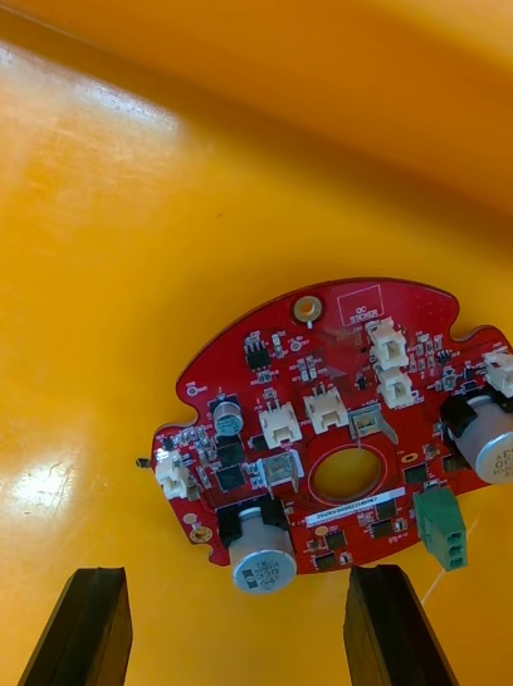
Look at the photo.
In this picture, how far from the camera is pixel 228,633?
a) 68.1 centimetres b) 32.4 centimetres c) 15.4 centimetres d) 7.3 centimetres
c) 15.4 centimetres
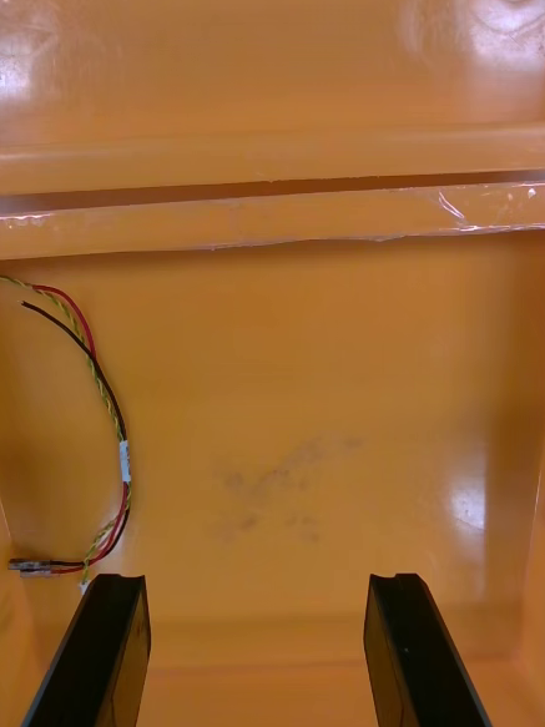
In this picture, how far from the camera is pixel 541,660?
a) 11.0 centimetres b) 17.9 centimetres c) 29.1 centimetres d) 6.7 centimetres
c) 29.1 centimetres
